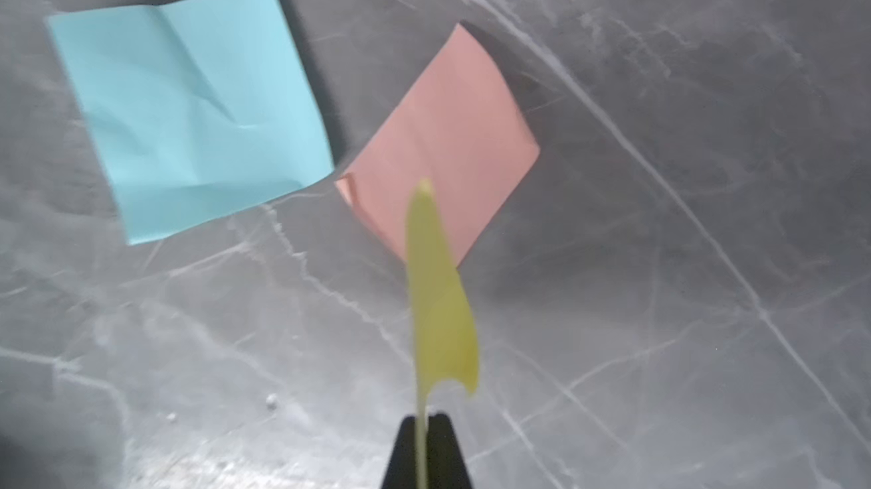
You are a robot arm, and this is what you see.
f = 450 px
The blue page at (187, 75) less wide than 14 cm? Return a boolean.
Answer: true
